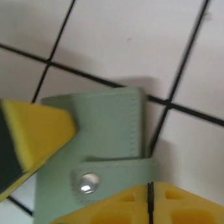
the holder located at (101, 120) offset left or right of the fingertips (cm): left: 2.8
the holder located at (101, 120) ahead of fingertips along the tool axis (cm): 5.9
